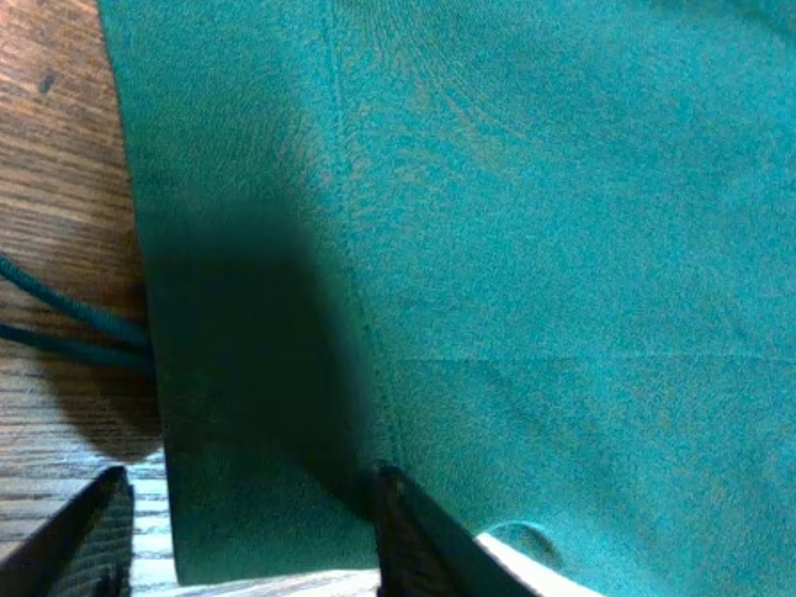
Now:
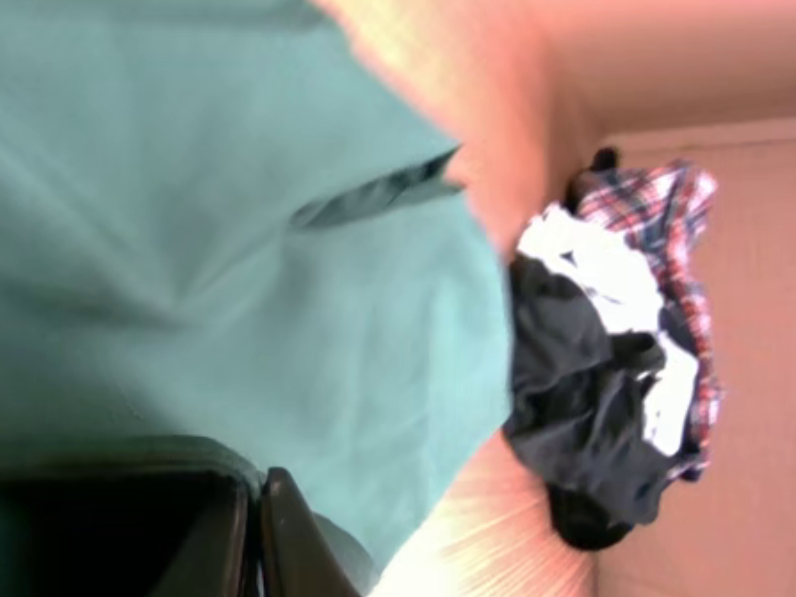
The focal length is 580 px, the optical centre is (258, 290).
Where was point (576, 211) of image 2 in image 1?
out of view
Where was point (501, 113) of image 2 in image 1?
out of view
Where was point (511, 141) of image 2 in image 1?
out of view
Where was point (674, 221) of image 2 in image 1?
out of view
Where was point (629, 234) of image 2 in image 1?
out of view
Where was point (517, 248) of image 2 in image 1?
out of view
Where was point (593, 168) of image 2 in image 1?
out of view
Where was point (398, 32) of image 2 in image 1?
out of view
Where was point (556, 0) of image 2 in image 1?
out of view
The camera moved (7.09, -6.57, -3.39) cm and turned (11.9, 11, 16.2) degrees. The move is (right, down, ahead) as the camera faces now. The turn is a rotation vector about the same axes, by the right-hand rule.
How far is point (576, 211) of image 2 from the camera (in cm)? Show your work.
Match in image 1: out of view, so can't triangulate
Depth ≈ 66.8 cm
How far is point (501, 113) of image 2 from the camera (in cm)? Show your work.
Match in image 1: out of view, so can't triangulate
Depth ≈ 53.0 cm
